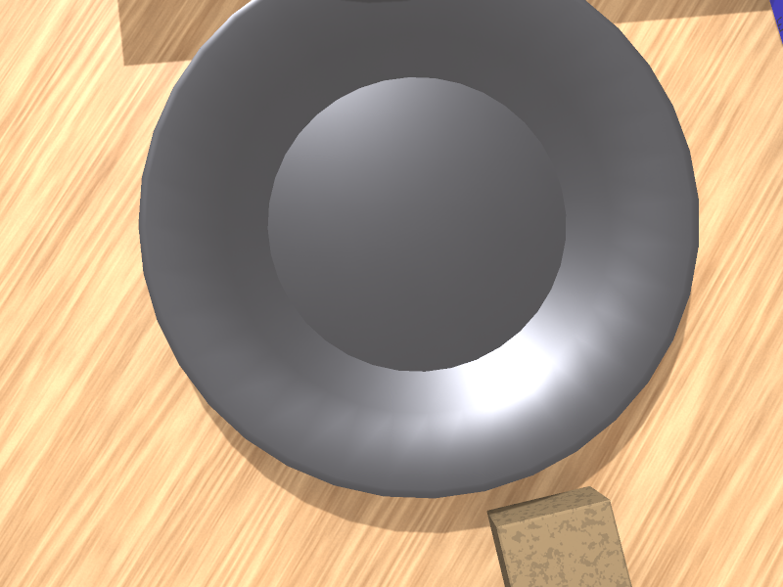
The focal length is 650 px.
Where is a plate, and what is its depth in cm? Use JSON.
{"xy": [419, 235], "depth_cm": 27.5}
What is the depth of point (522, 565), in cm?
24.2
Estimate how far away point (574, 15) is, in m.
0.265
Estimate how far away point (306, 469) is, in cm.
24.7
